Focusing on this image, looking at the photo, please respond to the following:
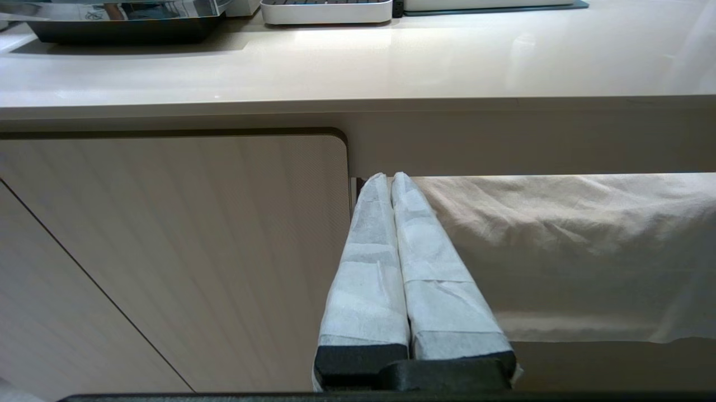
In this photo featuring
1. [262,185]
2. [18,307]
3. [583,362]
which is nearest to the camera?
[262,185]

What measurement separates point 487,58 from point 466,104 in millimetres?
107

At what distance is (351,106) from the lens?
36.0 centimetres

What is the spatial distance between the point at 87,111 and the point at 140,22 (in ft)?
0.519

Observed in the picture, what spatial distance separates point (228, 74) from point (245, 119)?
0.073 metres

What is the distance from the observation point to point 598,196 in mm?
685

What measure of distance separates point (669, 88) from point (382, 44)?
1.021 ft

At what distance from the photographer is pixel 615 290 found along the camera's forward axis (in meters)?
0.694

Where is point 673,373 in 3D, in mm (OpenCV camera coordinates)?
(736, 396, 849)

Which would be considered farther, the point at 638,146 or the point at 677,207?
the point at 677,207

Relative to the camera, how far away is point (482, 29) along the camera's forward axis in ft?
1.643

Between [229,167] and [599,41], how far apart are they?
19.03 inches

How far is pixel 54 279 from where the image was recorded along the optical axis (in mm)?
560

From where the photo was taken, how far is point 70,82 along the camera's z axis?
398mm

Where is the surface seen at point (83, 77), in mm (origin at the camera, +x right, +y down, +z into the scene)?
(-310, -143, 407)

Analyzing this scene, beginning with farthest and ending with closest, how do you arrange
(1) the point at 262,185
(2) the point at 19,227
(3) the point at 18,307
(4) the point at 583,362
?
1. (4) the point at 583,362
2. (3) the point at 18,307
3. (2) the point at 19,227
4. (1) the point at 262,185

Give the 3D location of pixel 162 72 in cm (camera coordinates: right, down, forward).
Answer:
(-22.3, -15.0, 41.0)

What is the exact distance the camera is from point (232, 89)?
375 millimetres

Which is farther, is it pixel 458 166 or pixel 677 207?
pixel 677 207

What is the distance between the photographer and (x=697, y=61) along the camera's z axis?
409mm

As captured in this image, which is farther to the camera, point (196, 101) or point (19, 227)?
point (19, 227)

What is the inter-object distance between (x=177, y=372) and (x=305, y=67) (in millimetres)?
736

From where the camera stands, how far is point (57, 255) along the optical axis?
1.698 feet
